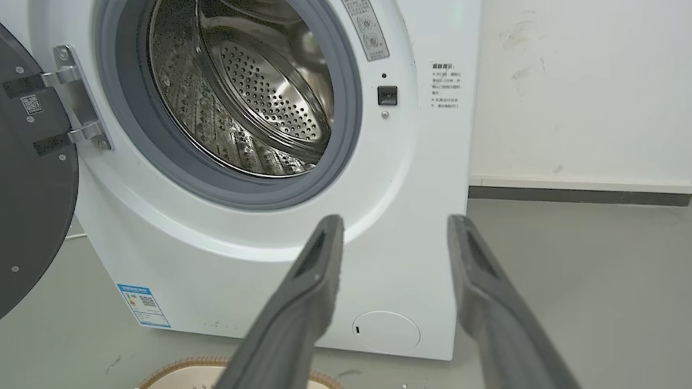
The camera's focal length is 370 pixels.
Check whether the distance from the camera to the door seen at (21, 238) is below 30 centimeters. No
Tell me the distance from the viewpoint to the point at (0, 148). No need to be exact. Depth: 46 centimeters.
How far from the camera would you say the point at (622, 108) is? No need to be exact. 86 centimeters, roughly.
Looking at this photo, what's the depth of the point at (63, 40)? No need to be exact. It's about 50 centimeters away.
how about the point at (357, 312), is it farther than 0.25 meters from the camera Yes
